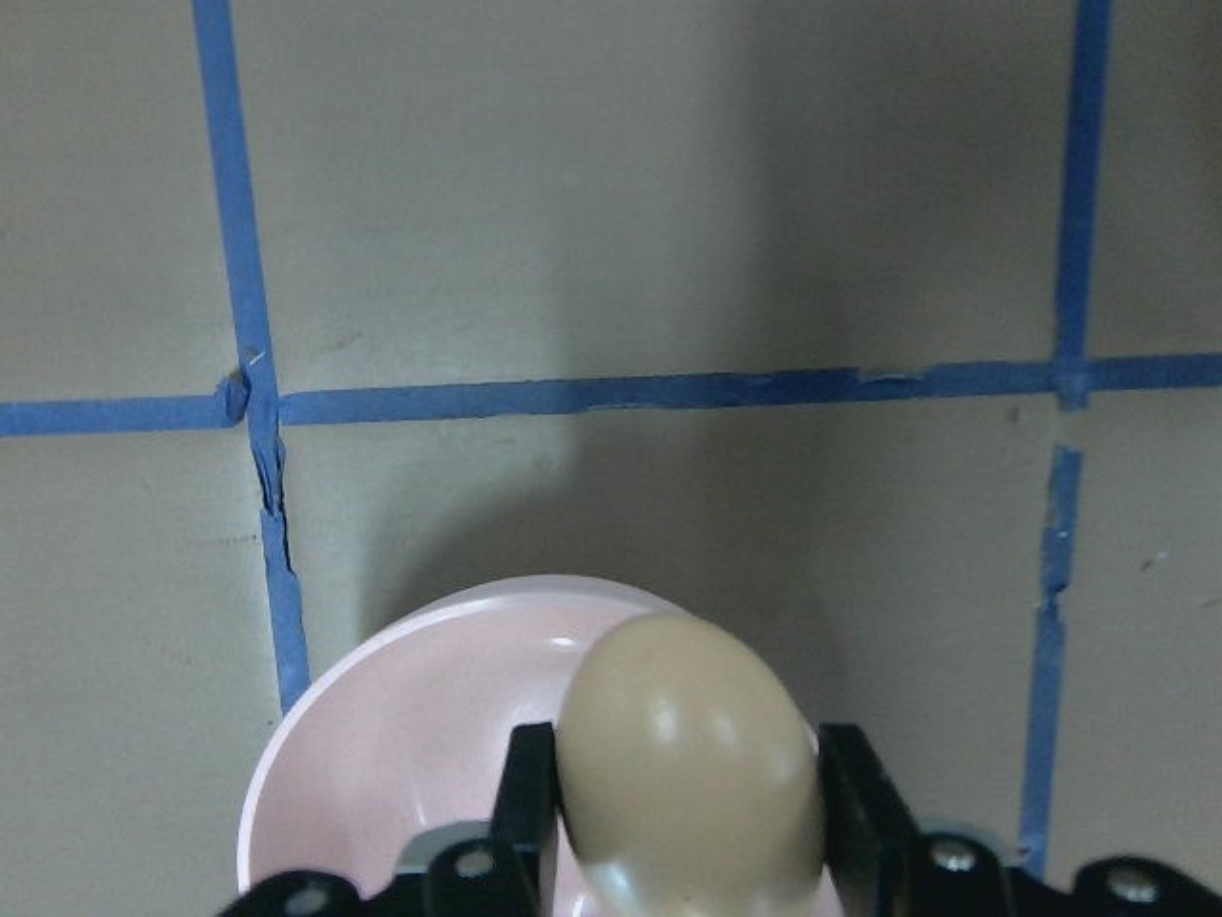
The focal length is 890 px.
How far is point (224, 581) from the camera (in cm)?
27.2
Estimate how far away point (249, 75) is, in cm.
24.1
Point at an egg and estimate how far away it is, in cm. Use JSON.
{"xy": [684, 746], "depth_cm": 12.2}
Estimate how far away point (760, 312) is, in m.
0.256
